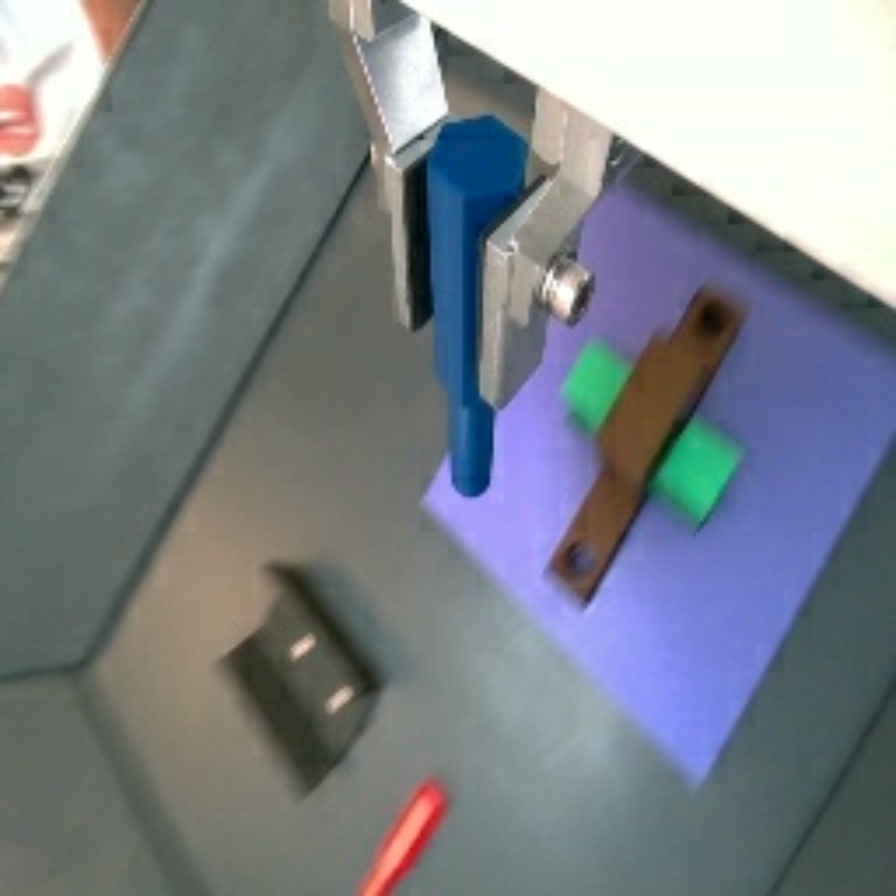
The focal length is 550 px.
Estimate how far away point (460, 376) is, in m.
0.151
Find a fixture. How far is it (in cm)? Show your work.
Position in the image: (313, 677)
Endpoints: (250, 703), (349, 637)
Size in pixels = sqrt((349 - 250)^2 + (703 - 637)^2) = 119 px
Real size ≈ 9.6 cm
Distance from the camera = focal length * real size / size in pixels = 550 * 9.6 / 119 = 44.4 cm
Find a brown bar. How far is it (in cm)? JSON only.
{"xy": [645, 439], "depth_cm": 29.7}
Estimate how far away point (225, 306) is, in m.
0.540
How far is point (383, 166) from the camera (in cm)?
13.0
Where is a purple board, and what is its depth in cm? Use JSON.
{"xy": [792, 530], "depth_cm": 33.5}
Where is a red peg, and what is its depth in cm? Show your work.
Position in the image: (407, 838)
Endpoints: (391, 832), (421, 850)
Size in pixels = sqrt((421 - 391)^2 + (850 - 832)^2) = 35 px
Real size ≈ 2.5 cm
Distance from the camera = focal length * real size / size in pixels = 550 * 2.5 / 35 = 39.3 cm
